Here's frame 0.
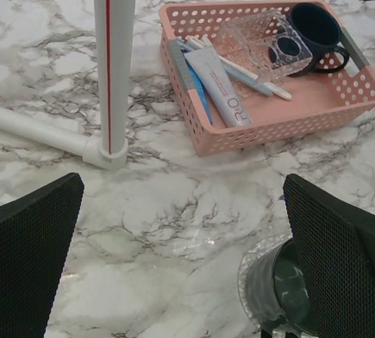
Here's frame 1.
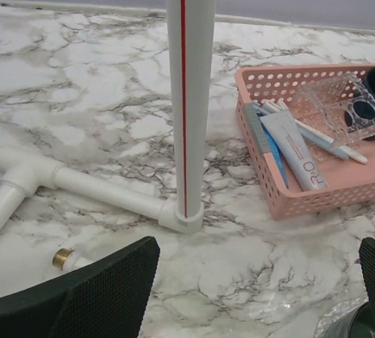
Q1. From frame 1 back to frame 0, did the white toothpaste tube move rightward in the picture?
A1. No.

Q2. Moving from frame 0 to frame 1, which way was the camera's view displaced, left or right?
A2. Left.

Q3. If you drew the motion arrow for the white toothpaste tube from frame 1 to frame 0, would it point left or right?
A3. Left.

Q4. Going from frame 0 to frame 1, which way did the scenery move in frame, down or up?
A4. Down.

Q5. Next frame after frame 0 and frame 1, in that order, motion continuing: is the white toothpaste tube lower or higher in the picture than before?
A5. Lower.

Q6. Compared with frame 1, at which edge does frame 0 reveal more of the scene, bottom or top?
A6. Bottom.

